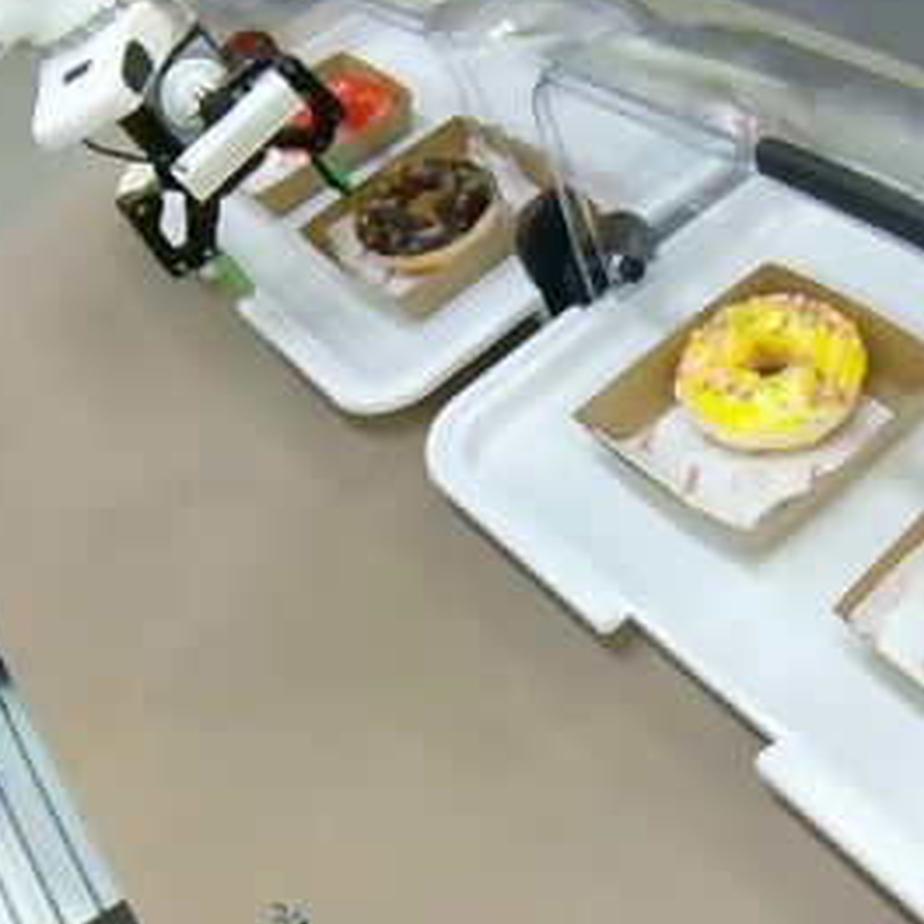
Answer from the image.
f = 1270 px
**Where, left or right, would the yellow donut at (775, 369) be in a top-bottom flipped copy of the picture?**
right

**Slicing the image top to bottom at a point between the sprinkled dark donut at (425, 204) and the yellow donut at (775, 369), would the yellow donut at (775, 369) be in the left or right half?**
right

